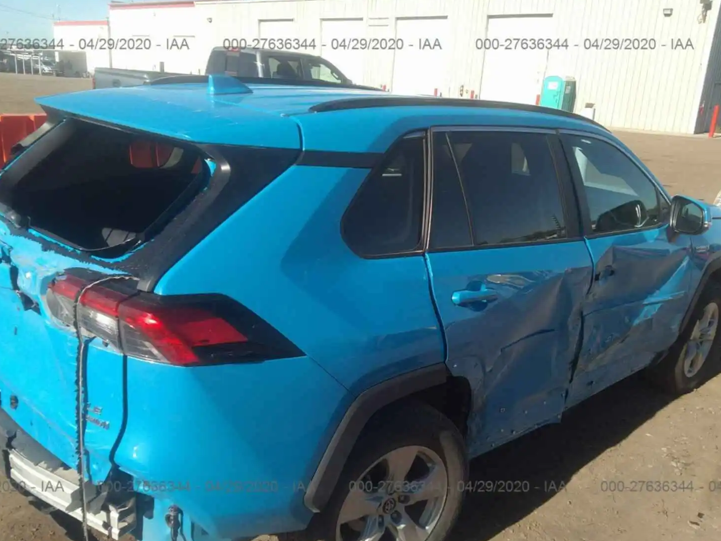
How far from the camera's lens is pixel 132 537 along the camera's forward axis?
7.41ft

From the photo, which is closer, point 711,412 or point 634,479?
point 634,479

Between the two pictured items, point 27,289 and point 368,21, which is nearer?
point 27,289

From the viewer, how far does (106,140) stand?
8.95 ft

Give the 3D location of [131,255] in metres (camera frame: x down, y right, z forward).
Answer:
(-0.05, -0.69, 2.06)

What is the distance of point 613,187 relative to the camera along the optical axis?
384 cm

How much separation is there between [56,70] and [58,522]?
56.1 meters

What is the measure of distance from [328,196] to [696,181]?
13822mm

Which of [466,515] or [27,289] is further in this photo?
[466,515]

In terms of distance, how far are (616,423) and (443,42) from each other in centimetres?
2913

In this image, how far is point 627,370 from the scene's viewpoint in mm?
4053

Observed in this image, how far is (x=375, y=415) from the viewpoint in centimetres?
248

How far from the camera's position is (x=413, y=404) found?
2.61 metres

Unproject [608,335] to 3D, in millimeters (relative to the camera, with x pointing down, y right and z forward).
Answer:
(339, 1285, 3621)

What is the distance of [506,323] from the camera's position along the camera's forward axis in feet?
9.25

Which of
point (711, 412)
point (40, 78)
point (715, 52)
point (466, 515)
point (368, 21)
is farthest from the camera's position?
point (40, 78)

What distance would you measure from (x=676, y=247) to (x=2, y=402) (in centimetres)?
357

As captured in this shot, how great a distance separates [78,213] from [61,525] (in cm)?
132

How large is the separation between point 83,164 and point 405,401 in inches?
64.7

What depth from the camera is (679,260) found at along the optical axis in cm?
411

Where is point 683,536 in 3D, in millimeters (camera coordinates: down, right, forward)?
(1274, 1546, 3310)

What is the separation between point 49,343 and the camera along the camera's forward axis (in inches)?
85.0

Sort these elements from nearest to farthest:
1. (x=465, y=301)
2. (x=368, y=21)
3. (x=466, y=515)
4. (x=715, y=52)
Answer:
(x=465, y=301), (x=466, y=515), (x=715, y=52), (x=368, y=21)
